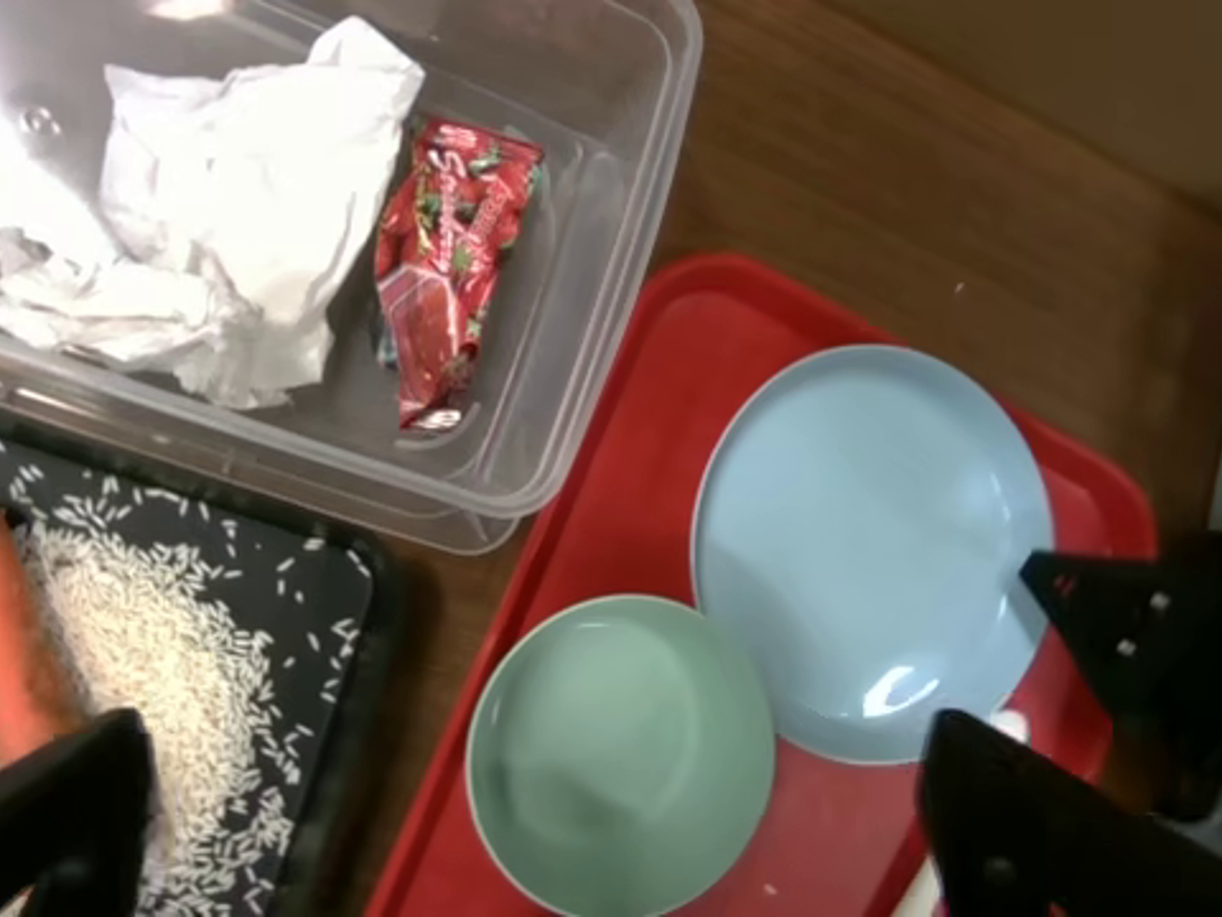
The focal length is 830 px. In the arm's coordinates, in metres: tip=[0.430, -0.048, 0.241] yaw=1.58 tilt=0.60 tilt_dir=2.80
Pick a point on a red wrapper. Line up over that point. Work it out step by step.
Red wrapper: at (449, 227)
Where the gripper would land: (399, 605)
Gap right in the picture ~ 0.014 m
Gap up in the picture ~ 0.150 m
Picture right, in the arm's axes = (cos(yaw), sin(yaw)) = (cos(1.58), sin(1.58)) = (-0.009, 1.000)
Picture up, in the arm's axes = (-sin(yaw), cos(yaw)) = (-1.000, -0.009)
Move = gap right * picture right + gap up * picture up = 0.014 * (-0.009, 1.000) + 0.150 * (-1.000, -0.009) = (-0.150, 0.013) m
Target = tip + move = (0.430, -0.048) + (-0.150, 0.013) = (0.280, -0.035) m
Distance to move = sqrt((-0.150)**2 + 0.013**2) = 0.151 m
Lined up before moving (within 0.02 m)? 0.151 >= 0.02, so no
